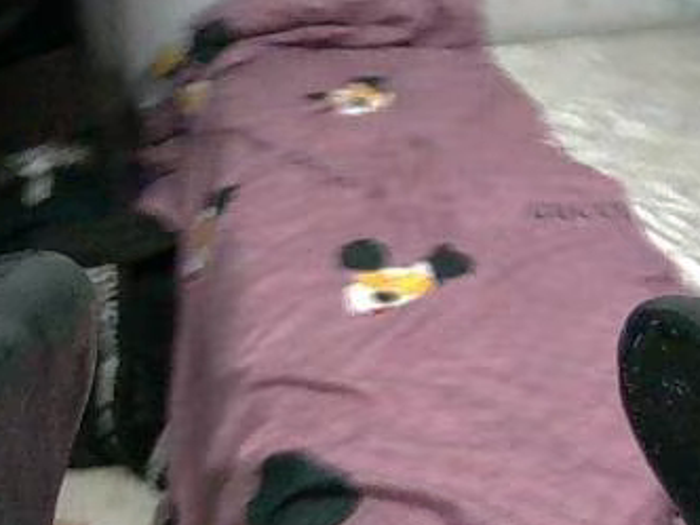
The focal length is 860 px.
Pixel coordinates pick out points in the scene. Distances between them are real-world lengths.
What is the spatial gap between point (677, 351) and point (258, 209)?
856mm

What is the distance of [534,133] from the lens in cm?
107.0

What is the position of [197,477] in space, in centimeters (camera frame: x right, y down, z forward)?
(-14.2, 19.9, 78.7)

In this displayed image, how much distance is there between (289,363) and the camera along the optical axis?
2.320 feet

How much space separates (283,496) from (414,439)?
0.10 metres

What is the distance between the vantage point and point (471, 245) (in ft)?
2.82

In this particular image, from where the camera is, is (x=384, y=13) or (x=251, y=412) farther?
(x=384, y=13)

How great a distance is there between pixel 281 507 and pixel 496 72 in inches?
33.65

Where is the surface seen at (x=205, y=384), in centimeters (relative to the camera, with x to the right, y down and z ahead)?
(-13.3, 11.3, 78.4)

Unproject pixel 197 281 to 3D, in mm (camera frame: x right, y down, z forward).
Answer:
(-173, 22, 964)

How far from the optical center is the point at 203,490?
2.379ft

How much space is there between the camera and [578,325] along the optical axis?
73.9cm

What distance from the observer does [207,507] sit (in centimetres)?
70.5

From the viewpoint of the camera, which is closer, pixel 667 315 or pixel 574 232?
pixel 667 315

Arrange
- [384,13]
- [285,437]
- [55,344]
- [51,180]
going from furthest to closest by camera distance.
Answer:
1. [384,13]
2. [51,180]
3. [285,437]
4. [55,344]

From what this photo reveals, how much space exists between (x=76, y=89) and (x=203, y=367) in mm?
437

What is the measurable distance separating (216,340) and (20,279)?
72.2cm

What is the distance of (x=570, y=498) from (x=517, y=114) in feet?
2.18

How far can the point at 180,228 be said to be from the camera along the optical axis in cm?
115.1

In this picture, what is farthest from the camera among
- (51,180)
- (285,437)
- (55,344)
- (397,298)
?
(51,180)

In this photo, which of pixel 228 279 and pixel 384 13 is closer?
pixel 228 279

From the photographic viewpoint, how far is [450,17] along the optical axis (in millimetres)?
1352

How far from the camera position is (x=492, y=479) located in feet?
1.91
